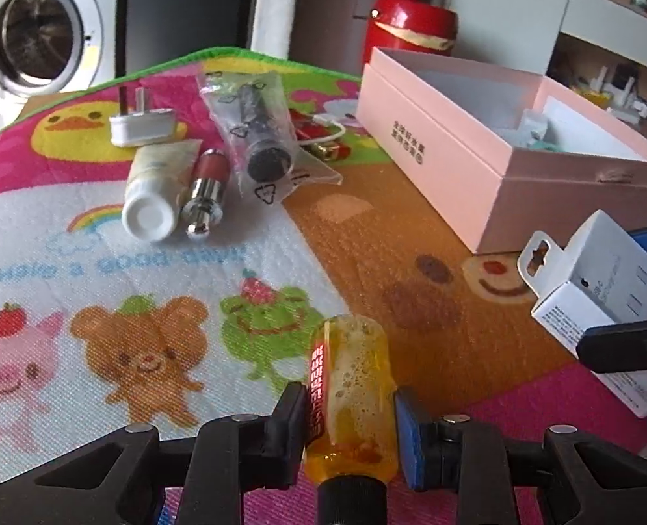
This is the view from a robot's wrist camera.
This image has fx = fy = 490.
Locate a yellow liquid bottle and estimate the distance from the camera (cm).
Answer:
column 349, row 371, 14 centimetres
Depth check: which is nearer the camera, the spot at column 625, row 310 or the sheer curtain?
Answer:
not in this picture
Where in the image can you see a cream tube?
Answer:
column 157, row 189
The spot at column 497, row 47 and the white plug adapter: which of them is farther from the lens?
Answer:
the spot at column 497, row 47
